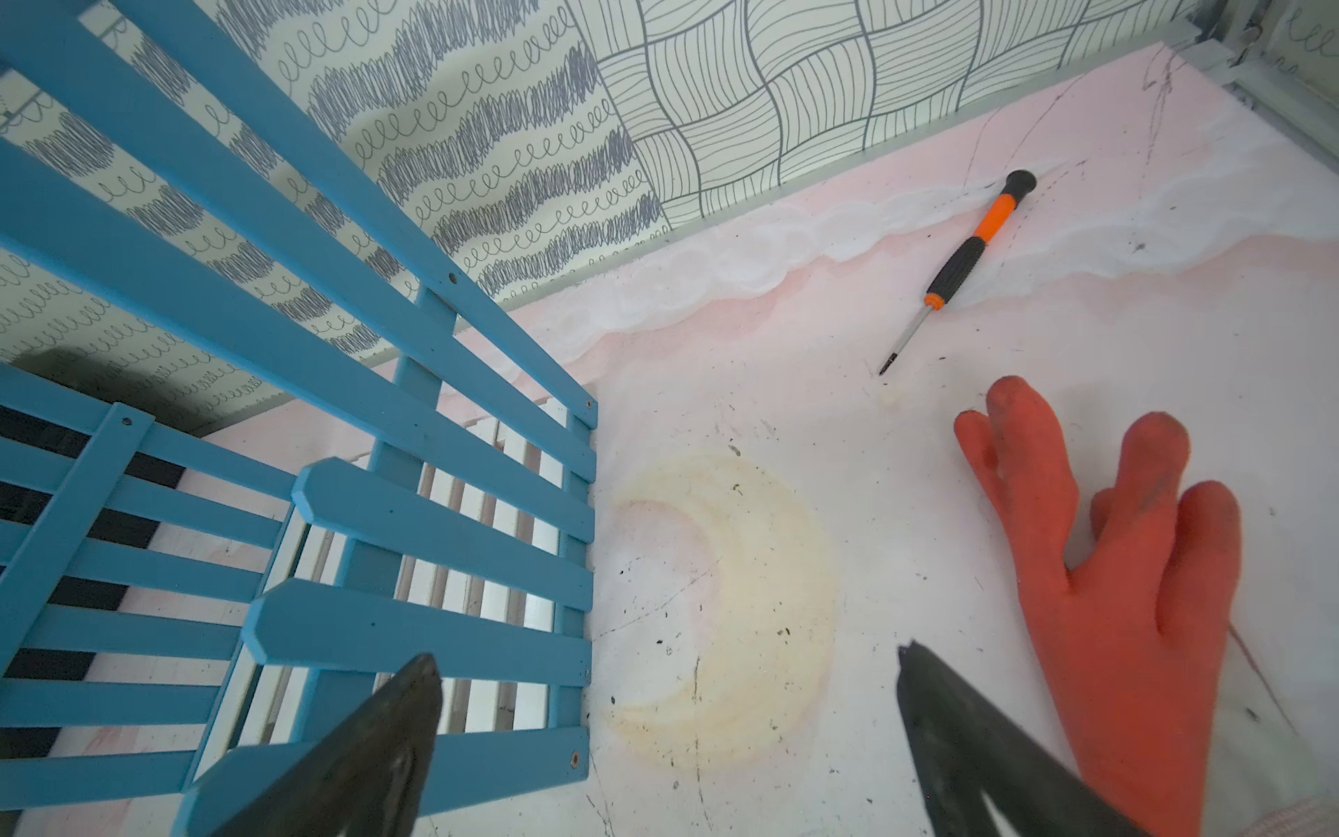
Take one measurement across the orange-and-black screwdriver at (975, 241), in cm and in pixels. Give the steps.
Real size: about 13.6 cm
Edges: (883, 364), (1028, 171)
Apparent size = sqrt((1028 - 883)^2 + (364 - 171)^2) = 241 px
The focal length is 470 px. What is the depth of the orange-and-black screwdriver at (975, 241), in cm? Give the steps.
Depth = focal length * real size / apparent size = 470 * 13.6 / 241 = 26.5 cm
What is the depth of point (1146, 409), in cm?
21.2
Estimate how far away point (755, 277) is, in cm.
34.0
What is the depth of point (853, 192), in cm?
34.1
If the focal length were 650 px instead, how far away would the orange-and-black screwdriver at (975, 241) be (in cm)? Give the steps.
Depth = focal length * real size / apparent size = 650 * 13.6 / 241 = 36.7 cm
